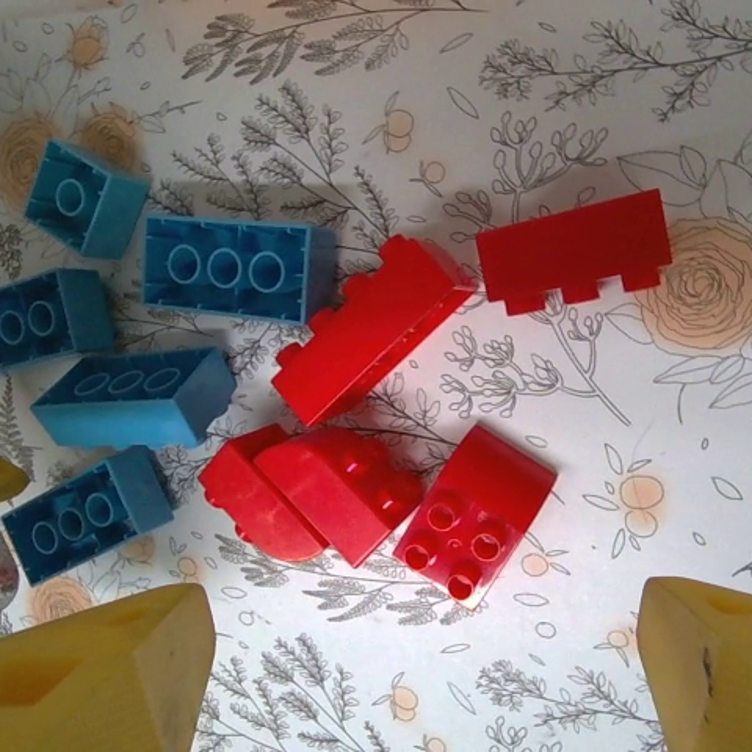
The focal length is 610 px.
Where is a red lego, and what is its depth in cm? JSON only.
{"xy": [572, 249], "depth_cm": 15.8}
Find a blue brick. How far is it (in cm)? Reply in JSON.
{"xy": [43, 317], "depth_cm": 23.2}
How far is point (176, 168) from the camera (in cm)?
22.8
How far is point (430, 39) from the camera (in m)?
0.194
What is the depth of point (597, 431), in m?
0.192
